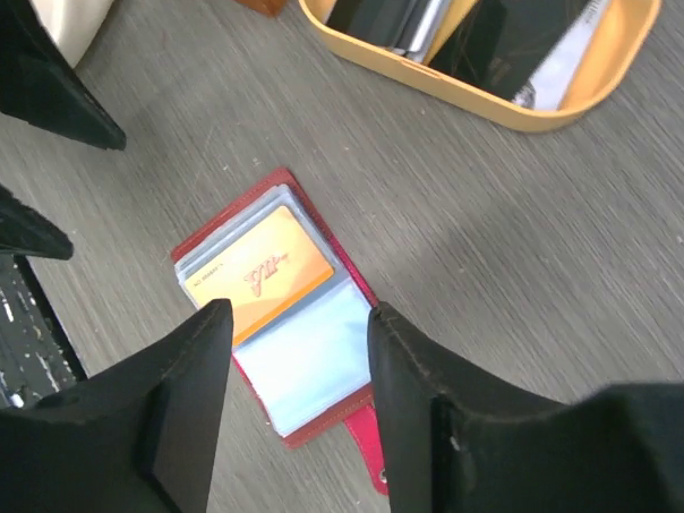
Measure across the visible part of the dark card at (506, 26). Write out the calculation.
Physical size ≈ 5.2 cm
Edges: (476, 2), (545, 57)
Size in the image = √((545 − 476)² + (57 − 2)²) = 88 px
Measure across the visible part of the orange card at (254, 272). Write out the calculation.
Physical size ≈ 5.3 cm
Edges: (233, 243), (283, 310)
Size in the image = √((283 − 233)² + (310 − 243)²) = 84 px
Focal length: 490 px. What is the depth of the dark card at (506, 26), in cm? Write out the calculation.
Depth = focal length × physical size / size in the image = 490 × 5.2 / 88 = 29.0 cm
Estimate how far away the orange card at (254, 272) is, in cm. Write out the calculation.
Depth = focal length × physical size / size in the image = 490 × 5.3 / 84 = 30.9 cm
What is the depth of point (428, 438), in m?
0.077
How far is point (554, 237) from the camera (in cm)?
28.8
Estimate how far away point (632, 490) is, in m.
0.035
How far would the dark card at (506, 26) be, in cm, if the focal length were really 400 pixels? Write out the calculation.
Depth = focal length × physical size / size in the image = 400 × 5.2 / 88 = 23.6 cm
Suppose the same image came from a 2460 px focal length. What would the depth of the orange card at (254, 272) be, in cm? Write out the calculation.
Depth = focal length × physical size / size in the image = 2460 × 5.3 / 84 = 155.2 cm
